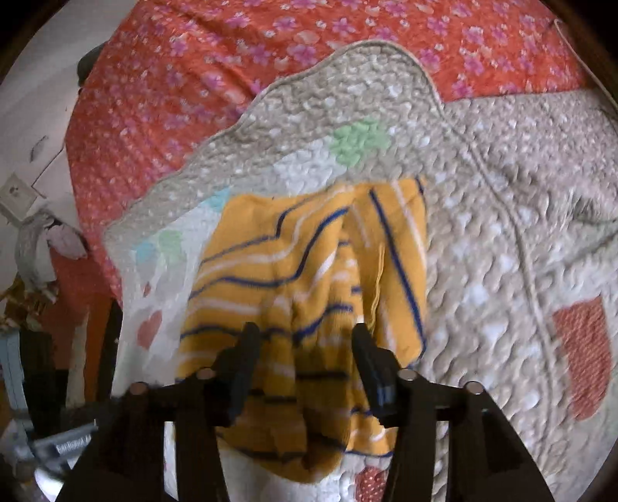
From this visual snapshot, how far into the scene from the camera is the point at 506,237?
0.130 meters

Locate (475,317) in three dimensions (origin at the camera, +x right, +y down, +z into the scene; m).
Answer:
(0.108, 0.034, 0.123)

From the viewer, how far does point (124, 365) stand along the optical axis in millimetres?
363

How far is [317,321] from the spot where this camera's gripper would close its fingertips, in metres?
0.011

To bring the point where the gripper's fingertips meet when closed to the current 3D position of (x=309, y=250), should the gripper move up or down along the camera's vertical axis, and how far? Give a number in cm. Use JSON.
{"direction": "up", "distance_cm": 4.7}

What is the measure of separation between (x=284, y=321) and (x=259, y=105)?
0.953 feet

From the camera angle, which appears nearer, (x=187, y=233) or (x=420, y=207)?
(x=420, y=207)

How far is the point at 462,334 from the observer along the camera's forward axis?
124 millimetres

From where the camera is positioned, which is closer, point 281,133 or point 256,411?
point 256,411

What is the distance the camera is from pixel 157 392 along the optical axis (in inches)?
2.57

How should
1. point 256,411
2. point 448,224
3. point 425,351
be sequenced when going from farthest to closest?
point 448,224 → point 425,351 → point 256,411

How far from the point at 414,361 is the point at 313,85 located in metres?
0.320

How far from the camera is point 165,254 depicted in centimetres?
46.3

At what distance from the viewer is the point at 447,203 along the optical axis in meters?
0.181

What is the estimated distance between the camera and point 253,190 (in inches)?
14.14

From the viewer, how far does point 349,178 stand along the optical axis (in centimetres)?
27.7

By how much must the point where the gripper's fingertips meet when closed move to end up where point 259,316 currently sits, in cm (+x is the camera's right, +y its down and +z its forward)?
(-3.3, -0.2, 2.7)

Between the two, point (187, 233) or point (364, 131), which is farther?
point (187, 233)

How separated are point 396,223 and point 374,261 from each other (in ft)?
0.117

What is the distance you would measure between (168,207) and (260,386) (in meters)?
0.431

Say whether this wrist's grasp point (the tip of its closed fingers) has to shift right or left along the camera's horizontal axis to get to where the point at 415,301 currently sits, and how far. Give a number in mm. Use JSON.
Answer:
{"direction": "right", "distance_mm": 73}

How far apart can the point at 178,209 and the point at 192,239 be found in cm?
7.1

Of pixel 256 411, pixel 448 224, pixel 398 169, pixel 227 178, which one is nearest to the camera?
pixel 256 411

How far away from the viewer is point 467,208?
0.164 metres

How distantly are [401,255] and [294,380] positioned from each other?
4.38 inches

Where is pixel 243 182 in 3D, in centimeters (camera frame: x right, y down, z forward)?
(-10.4, -13.3, 36.4)

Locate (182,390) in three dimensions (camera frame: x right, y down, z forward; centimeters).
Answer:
(-4.2, 4.2, 6.5)
